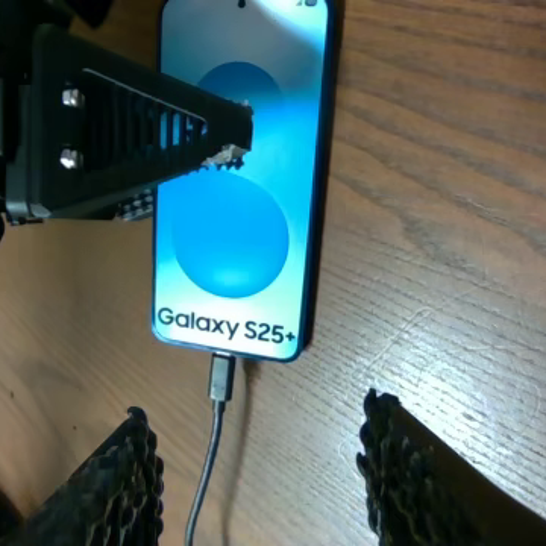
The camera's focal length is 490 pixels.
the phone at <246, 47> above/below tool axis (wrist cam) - Up: 0.071 m.
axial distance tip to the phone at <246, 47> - 0.161 m.
